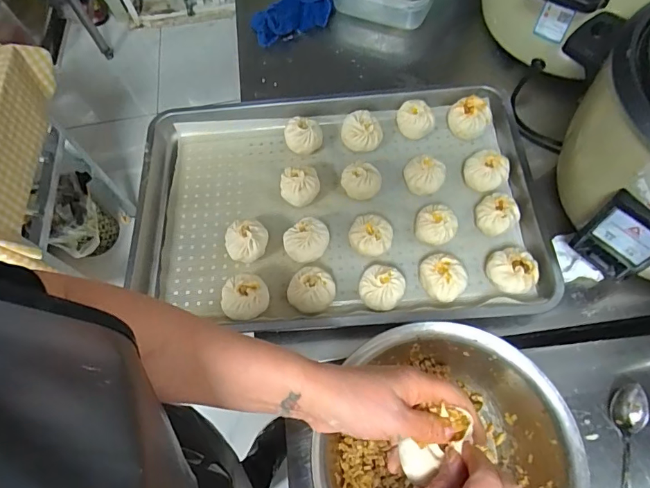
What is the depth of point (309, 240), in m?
0.617
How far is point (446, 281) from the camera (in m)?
0.574
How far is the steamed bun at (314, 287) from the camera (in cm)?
60.3
